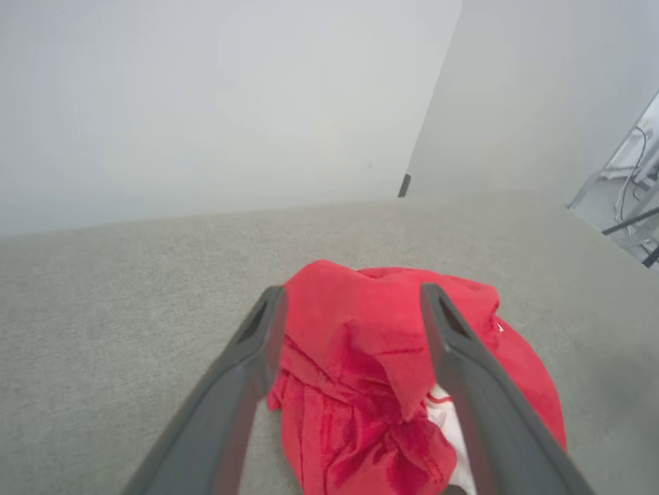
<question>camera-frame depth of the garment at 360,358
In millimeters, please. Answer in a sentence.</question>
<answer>The range from the camera to the garment at 360,358 is 199 millimeters.</answer>
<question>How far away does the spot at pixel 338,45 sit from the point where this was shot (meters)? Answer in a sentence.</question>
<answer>The camera is separated from the spot at pixel 338,45 by 0.508 meters.</answer>
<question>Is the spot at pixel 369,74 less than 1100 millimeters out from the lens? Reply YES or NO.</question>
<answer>YES</answer>
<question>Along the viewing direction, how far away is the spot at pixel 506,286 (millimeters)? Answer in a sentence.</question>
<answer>Looking through the camera, the spot at pixel 506,286 is about 387 millimeters away.</answer>
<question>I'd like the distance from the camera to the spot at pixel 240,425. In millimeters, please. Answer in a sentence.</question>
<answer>In camera coordinates, the spot at pixel 240,425 has a depth of 70 millimeters.</answer>
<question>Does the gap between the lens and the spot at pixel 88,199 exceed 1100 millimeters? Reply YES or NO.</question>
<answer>NO</answer>
